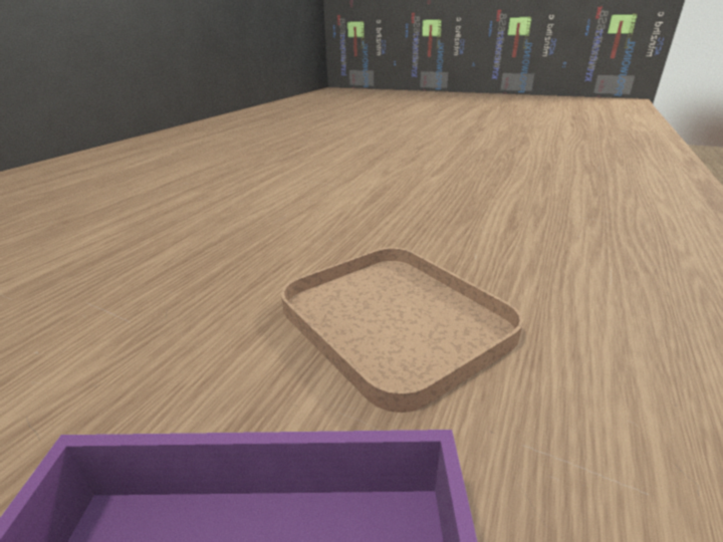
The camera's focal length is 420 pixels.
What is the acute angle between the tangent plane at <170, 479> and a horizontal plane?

90°

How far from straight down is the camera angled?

60°

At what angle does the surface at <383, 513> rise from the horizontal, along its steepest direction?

0°

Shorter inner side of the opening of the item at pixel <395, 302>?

4.0 in

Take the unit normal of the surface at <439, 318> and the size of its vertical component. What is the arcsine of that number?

90°

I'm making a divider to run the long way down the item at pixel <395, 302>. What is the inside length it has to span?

4.7 in

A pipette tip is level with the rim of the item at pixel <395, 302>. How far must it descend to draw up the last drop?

0.4 in

